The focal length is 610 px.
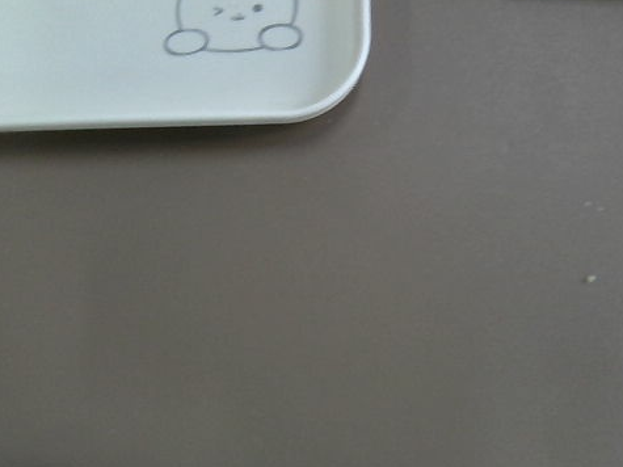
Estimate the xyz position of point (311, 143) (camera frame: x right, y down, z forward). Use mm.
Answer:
(0, -37, 253)

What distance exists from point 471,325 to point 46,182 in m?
0.188

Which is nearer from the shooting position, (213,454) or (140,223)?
(213,454)

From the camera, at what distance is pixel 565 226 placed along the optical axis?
0.231m

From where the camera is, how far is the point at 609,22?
0.245m

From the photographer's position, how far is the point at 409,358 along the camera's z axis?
0.229 m

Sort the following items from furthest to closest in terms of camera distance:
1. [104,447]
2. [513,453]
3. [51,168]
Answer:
[51,168] → [104,447] → [513,453]

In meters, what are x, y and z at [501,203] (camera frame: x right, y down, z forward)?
(0.074, -0.012, 0.236)

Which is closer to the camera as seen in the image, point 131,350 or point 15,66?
point 131,350

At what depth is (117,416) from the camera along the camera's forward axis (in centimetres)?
24.1

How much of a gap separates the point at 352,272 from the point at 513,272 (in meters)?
0.062

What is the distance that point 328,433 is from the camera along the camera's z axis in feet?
0.747

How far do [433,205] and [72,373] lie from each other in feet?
0.527

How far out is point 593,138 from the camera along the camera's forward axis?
0.774ft

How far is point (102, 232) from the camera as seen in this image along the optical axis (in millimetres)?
258

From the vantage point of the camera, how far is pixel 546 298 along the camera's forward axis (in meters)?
0.226

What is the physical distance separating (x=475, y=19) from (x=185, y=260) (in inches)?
6.14

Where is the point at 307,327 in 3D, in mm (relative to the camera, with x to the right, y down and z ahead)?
(-2, 37, 237)

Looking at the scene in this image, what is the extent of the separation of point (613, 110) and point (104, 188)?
0.689 ft

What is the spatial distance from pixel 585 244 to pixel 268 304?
0.409 ft

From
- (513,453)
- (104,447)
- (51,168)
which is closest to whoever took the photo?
(513,453)

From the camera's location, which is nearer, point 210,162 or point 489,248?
point 489,248

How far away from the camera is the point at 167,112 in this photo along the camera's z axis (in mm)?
260
